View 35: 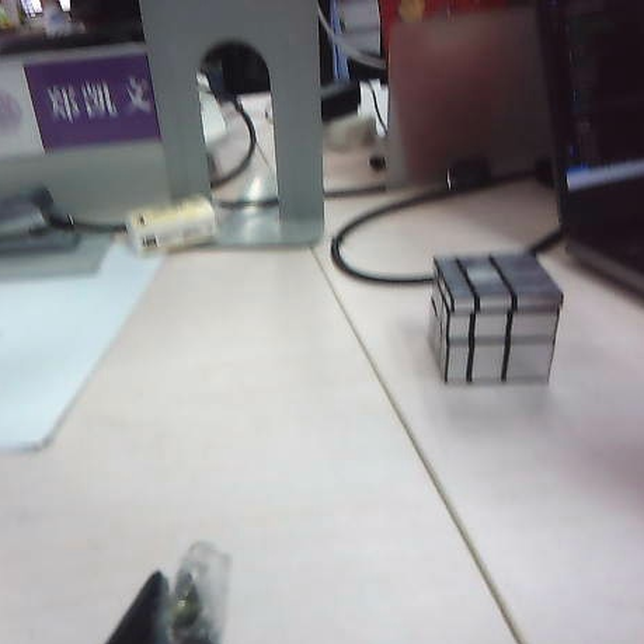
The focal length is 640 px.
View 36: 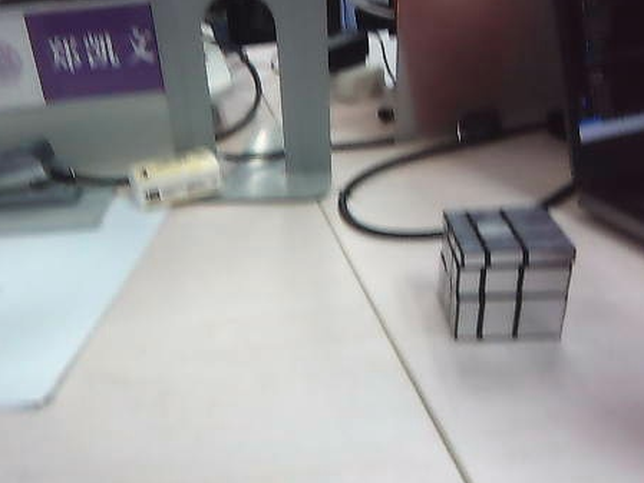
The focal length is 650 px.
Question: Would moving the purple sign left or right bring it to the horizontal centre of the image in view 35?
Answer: right

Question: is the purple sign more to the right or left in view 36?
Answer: left

